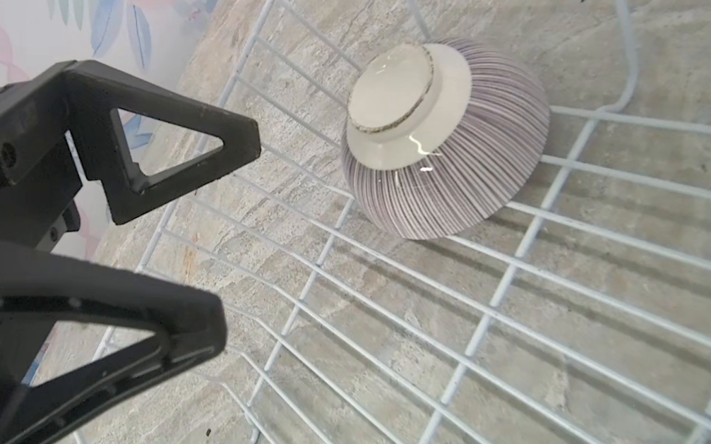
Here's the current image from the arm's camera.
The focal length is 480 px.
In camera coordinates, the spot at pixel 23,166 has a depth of 5.4 inches.
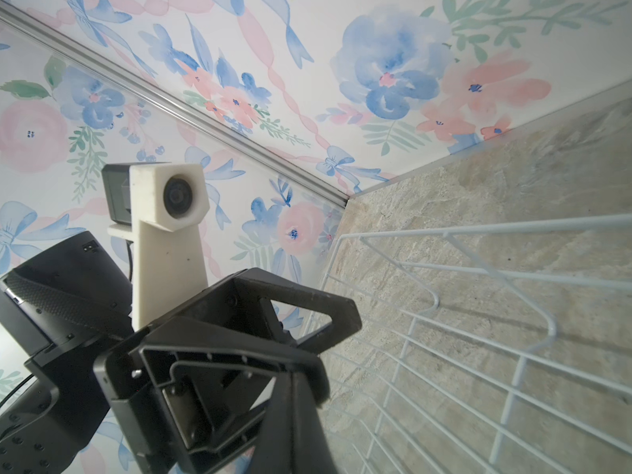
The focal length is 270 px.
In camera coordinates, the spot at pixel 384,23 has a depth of 11.4 inches.
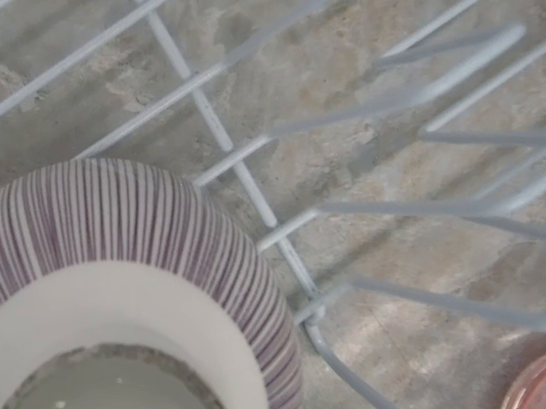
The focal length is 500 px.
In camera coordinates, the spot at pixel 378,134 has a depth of 7.9 inches.
